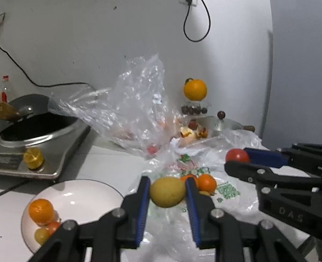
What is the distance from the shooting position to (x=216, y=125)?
0.499 metres

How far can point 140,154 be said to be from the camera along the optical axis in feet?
1.455

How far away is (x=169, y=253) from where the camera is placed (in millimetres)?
171

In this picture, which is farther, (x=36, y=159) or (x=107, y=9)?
(x=107, y=9)

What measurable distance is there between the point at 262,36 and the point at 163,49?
654 mm

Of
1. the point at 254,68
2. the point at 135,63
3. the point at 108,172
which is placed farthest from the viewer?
the point at 254,68

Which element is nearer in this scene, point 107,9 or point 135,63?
point 135,63

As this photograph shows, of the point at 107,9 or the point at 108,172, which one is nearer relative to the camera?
the point at 108,172

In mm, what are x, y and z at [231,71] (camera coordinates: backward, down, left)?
(-778, -320, -368)

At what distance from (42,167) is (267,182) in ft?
1.065

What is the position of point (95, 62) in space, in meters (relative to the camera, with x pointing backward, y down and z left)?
(-0.621, -0.293, 0.280)

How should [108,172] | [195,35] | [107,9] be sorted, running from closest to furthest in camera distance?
[108,172] → [107,9] → [195,35]

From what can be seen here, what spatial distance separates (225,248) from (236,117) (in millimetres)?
925

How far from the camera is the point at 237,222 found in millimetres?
65

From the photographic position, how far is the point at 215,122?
520 millimetres

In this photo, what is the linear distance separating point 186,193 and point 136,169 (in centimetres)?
28.9

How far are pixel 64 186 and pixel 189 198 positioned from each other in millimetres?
263

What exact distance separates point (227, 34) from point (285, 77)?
0.377 m

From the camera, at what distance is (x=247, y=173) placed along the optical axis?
0.138m

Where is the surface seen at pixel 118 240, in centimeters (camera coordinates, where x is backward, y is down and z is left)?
(-6.2, 5.0, 2.0)

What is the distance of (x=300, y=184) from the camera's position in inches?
3.41

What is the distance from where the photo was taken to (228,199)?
10.97 inches

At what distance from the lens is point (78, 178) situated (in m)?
0.328
